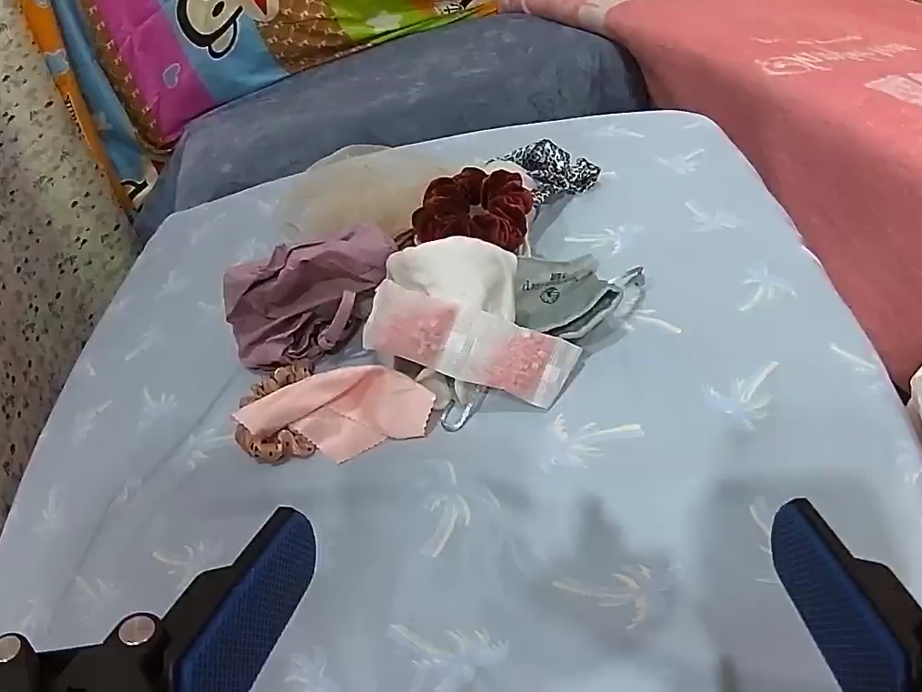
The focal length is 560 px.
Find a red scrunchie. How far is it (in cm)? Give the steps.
Pixel: (473, 204)
Endpoints: (421, 204), (532, 213)
Apparent span = √((532 - 421)² + (213 - 204)²) = 111 px
Actual span ≈ 7.0 cm
Depth = focal length · actual span / apparent span = 560 · 7.0 / 111 = 35.3 cm
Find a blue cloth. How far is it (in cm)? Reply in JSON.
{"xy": [495, 624], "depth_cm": 23.0}
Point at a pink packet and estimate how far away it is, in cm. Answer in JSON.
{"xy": [473, 351], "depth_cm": 30.0}
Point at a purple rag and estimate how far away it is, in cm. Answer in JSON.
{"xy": [299, 303], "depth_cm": 34.3}
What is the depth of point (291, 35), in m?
0.83
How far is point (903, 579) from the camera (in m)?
0.21
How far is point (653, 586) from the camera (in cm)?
23.5
